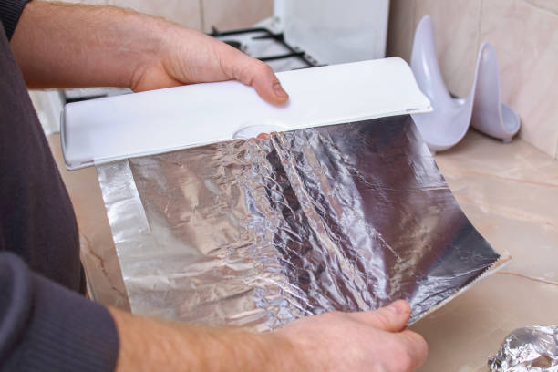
### Longest side of the dispenser lid — how long? I need it in cm.
34.0 centimeters

### What's the actual width across the white ceramic holder? I need it in cm.
15.6 centimeters

### From end to end, how long is the crinkled aluminum foil at pixel column 292, row 225? I need it in cm.
29.5 centimeters

